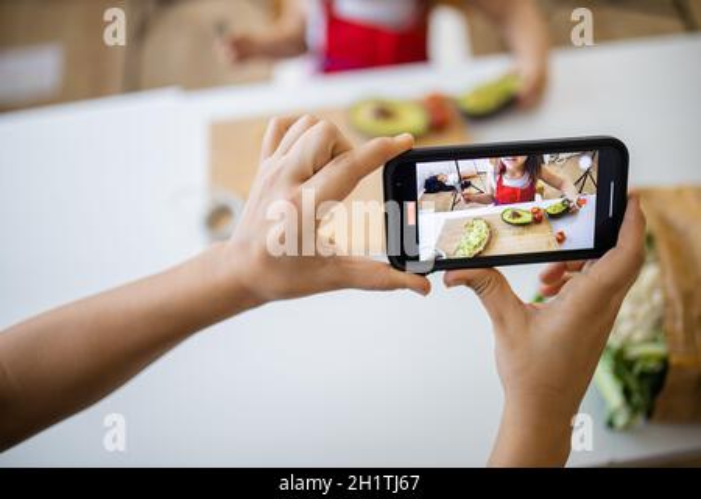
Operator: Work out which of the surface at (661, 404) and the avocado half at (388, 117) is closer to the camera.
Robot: the surface at (661, 404)
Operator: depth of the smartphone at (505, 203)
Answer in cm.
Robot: 68.4 centimeters
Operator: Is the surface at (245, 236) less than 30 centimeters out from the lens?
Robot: no
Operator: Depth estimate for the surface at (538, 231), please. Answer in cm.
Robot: 69.8 centimeters
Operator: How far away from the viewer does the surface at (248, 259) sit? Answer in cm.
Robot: 66.6 centimeters
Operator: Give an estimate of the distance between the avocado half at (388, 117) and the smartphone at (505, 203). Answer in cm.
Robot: 37.0 centimeters
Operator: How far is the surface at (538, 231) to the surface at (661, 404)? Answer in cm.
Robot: 21.3 centimeters
